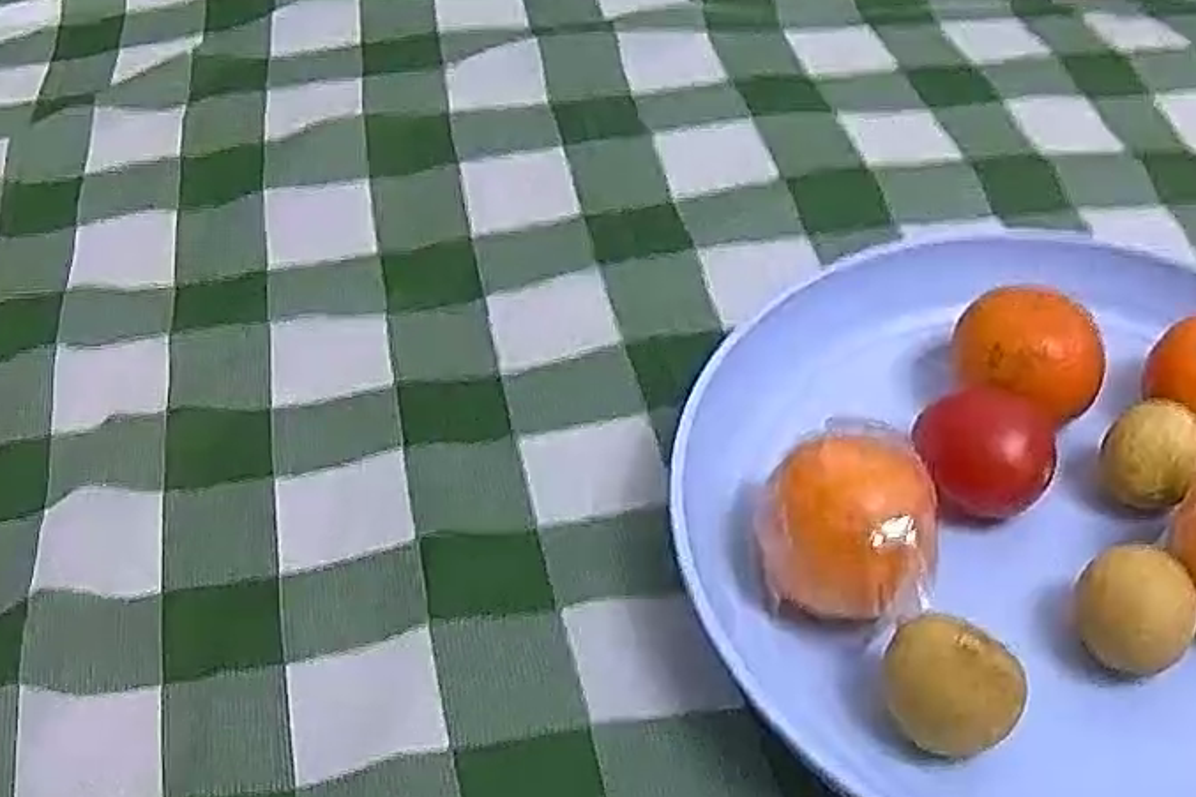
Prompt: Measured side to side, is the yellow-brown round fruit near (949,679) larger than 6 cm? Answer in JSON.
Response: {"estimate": false}

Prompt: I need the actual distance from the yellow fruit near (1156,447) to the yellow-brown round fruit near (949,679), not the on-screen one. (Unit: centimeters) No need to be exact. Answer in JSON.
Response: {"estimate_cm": 9}

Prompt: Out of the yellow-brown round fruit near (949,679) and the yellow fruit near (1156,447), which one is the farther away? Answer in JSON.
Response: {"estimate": "yellow fruit"}

